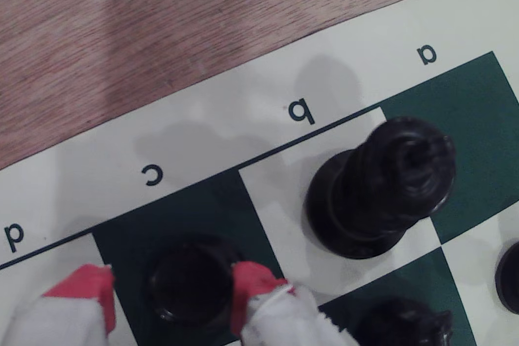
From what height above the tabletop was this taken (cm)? 14.0 cm
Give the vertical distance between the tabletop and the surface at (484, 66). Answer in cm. 0.0 cm
